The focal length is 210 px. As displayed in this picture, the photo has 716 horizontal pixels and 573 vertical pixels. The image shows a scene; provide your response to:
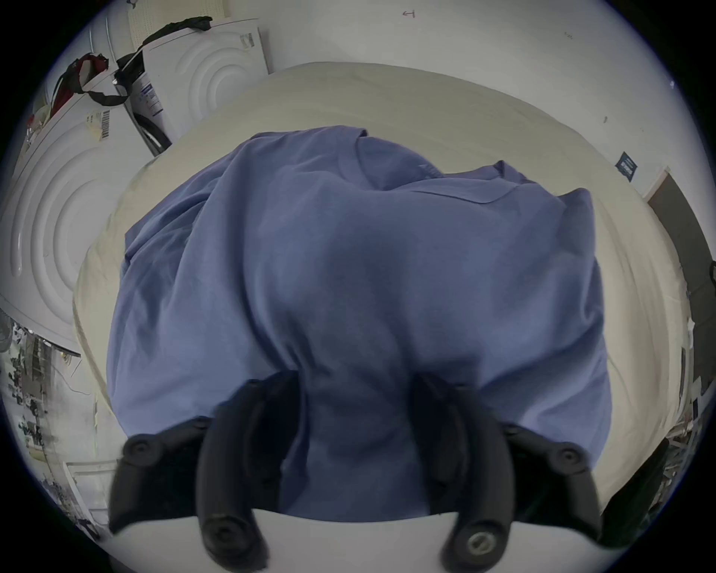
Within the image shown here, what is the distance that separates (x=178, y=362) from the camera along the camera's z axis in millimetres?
112

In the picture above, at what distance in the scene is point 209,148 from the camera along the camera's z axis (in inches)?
8.71

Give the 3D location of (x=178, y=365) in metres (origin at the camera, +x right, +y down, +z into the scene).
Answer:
(-0.132, 0.057, 0.111)

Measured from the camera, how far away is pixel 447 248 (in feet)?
0.359

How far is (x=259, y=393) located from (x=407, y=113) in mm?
336

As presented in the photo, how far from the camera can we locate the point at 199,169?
0.196 m

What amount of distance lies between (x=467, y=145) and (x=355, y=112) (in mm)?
152

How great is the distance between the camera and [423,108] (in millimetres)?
231

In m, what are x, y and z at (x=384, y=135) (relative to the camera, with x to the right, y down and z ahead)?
(0.028, -0.164, 0.189)

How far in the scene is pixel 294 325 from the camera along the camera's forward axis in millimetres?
113

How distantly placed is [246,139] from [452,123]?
27.7cm

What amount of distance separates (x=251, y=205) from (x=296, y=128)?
0.152 meters

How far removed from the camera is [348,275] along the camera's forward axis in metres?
0.114

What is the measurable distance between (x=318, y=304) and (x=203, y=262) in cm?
9.2

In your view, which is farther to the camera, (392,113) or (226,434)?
(392,113)

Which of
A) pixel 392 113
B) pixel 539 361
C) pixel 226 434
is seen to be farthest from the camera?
pixel 392 113

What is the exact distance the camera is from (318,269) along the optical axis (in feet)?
0.373

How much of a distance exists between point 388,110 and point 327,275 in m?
0.268

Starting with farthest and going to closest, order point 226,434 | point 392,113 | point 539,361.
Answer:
1. point 392,113
2. point 539,361
3. point 226,434

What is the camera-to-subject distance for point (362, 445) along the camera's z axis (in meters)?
0.098

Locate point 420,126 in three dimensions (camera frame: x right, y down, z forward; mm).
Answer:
(75, -196, 201)
